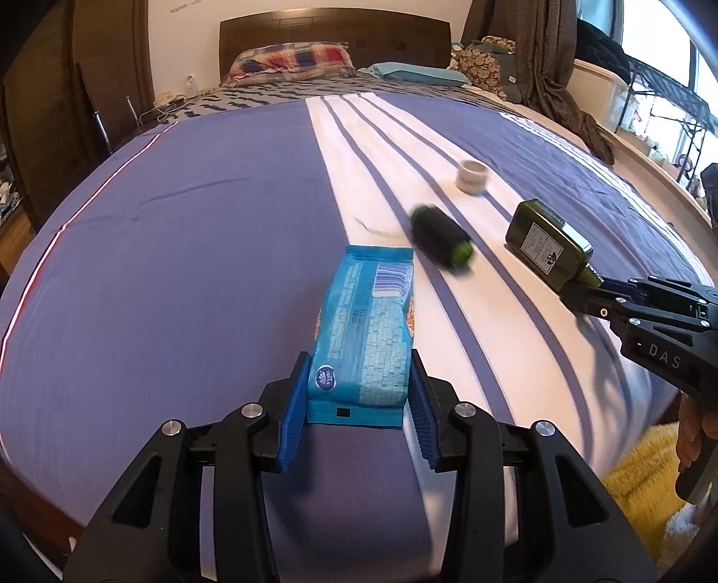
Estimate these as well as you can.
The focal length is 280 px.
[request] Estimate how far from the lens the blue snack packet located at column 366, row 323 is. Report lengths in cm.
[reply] I'd say 11.6 cm.
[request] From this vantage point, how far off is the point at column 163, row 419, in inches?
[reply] Its depth is about 4.0 in.
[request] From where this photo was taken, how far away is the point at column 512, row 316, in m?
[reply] The depth is 0.148 m.
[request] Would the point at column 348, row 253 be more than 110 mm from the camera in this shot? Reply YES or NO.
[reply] YES
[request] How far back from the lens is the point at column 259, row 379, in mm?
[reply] Around 121 mm.
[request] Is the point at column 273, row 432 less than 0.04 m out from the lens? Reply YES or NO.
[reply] NO
